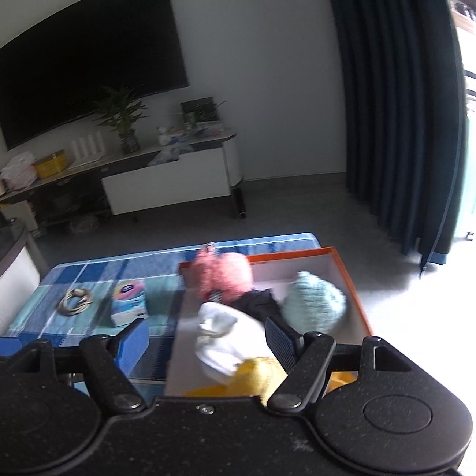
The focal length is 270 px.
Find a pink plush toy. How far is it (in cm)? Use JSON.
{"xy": [226, 273], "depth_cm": 33.4}
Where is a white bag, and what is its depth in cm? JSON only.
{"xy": [18, 172], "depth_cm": 133.3}
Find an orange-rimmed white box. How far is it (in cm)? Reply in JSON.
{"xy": [275, 271], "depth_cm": 38.6}
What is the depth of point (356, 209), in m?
1.266
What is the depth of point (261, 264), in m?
0.384
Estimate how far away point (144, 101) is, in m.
1.364
